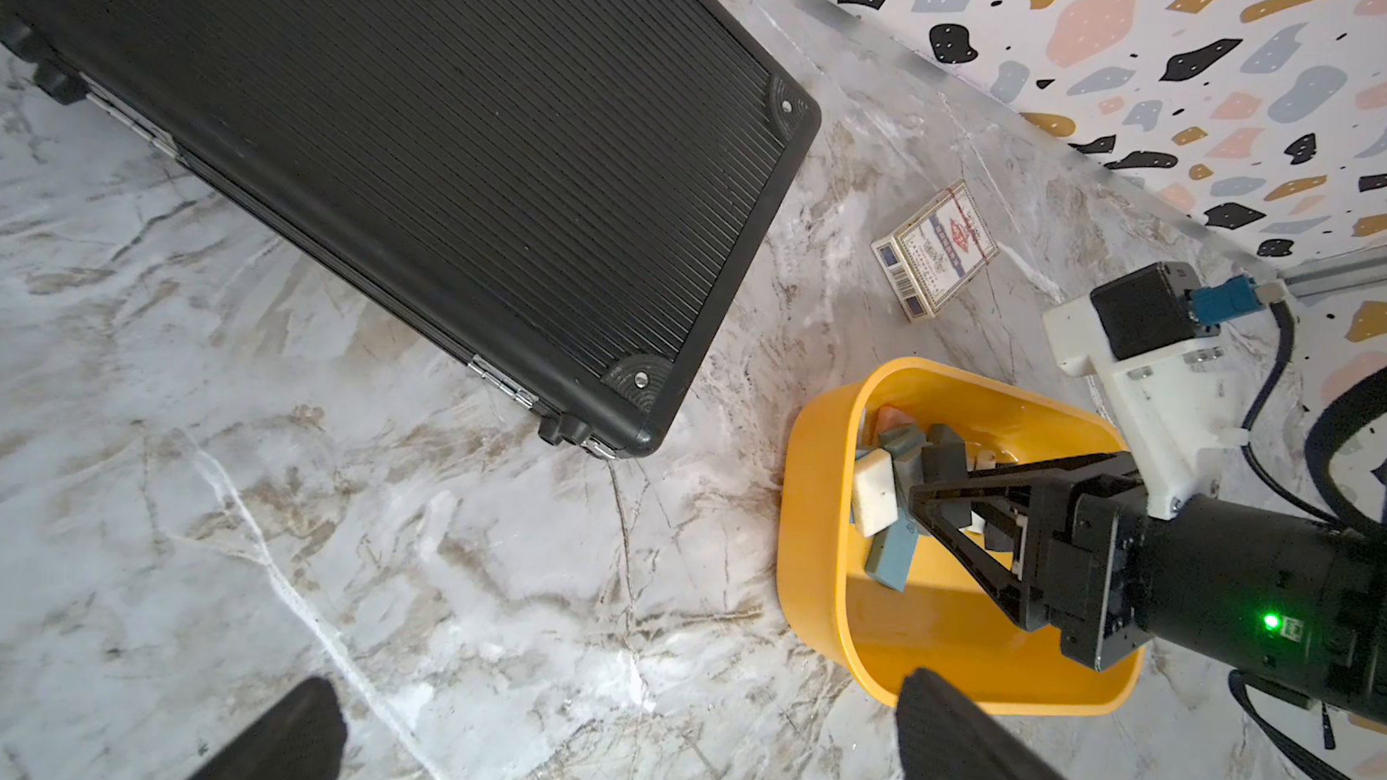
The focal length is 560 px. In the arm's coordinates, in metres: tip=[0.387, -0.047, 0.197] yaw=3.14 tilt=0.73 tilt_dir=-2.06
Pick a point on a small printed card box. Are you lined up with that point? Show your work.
Small printed card box: at (935, 248)
Going straight down, the gripper lands at: (468, 563)
Offset right in the picture ≈ 0.295 m
Offset up in the picture ≈ 0.177 m
Picture right, in the arm's axes = (cos(yaw), sin(yaw)) = (cos(3.14), sin(3.14)) = (-1.000, 0.002)
Picture up, in the arm's axes = (-sin(yaw), cos(yaw)) = (-0.002, -1.000)
Move = offset right * picture right + offset up * picture up = 0.295 * (-1.000, 0.002) + 0.177 * (-0.002, -1.000) = (-0.295, -0.176) m
New position = tip + move = (0.387, -0.047) + (-0.295, -0.176) = (0.092, -0.223) m
Length of the move = sqrt((-0.295)^2 + (-0.176)^2) = 0.344 m
Lined up (within 0.02 m)? 0.344 >= 0.02, so no
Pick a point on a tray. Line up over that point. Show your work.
Tray: at (816, 557)
Going straight down, the gripper lands at: (468, 563)
Offset right in the picture ≈ 0.161 m
Offset up in the picture ≈ -0.001 m
Picture right, in the arm's axes = (cos(yaw), sin(yaw)) = (cos(3.14), sin(3.14)) = (-1.000, 0.002)
Picture up, in the arm's axes = (-sin(yaw), cos(yaw)) = (-0.002, -1.000)
Move = offset right * picture right + offset up * picture up = 0.161 * (-1.000, 0.002) + (-0.001) * (-0.002, -1.000) = (-0.161, 0.001) m
New position = tip + move = (0.387, -0.047) + (-0.161, 0.001) = (0.226, -0.046) m
Length of the move = sqrt((-0.161)^2 + 0.001^2) = 0.161 m
Lined up to begin with (within 0.02 m)? 0.161 >= 0.02, so no
